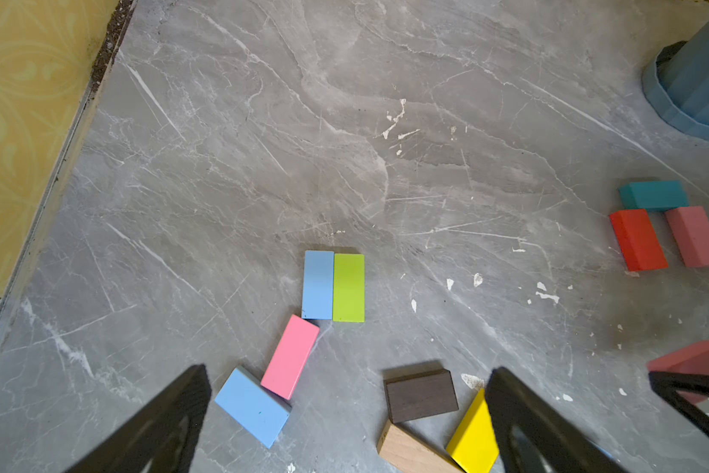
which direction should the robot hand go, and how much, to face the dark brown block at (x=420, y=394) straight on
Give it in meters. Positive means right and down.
+0.068, +0.152
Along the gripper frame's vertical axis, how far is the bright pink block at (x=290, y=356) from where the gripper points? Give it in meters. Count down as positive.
+0.128
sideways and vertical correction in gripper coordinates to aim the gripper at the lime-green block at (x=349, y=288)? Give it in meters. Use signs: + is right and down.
+0.007, +0.091
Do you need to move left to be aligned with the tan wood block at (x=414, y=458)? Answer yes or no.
No.
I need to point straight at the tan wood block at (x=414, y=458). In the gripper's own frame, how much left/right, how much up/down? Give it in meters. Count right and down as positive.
+0.059, +0.183
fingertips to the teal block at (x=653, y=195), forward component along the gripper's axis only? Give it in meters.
0.232
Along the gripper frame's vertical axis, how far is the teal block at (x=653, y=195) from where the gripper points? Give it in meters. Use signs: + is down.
+0.033
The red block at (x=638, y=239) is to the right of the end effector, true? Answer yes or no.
Yes.
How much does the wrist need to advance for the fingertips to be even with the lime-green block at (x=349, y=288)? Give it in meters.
0.155
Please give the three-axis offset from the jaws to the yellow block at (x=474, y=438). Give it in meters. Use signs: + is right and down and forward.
+0.111, +0.174, +0.075
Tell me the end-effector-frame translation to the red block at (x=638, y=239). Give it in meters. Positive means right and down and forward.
+0.313, +0.066, +0.198
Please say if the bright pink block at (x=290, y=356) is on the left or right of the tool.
left
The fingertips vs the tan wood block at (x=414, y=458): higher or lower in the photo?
Higher.
